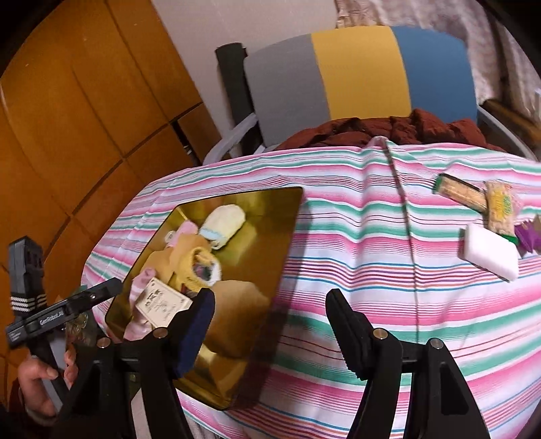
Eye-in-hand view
Estimate the camera's range to the dark red garment at x=389, y=132. [inches] Tell me briefly. Don't guess: give 'null' if it isn't shown.
24.4 in from the camera.
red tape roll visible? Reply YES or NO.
NO
what is distance of point x=106, y=210 to the camera
[inches] Tell me briefly.
I'd say 29.1 in.
